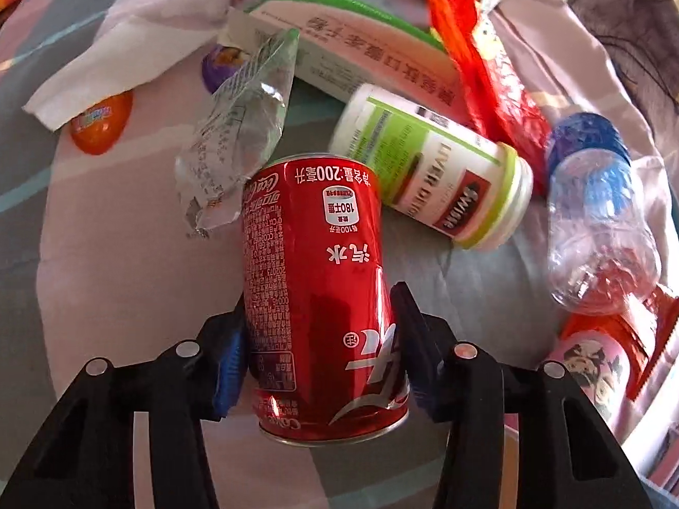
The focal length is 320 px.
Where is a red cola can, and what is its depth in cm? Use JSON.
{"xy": [318, 290], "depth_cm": 9.0}
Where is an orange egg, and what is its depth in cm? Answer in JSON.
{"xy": [103, 120], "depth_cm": 15.6}
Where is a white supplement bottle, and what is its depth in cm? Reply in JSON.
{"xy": [432, 172], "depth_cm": 12.3}
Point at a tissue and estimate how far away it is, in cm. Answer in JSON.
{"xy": [139, 33], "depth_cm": 20.8}
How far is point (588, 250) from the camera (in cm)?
11.4
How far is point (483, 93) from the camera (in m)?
0.125
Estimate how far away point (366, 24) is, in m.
0.159
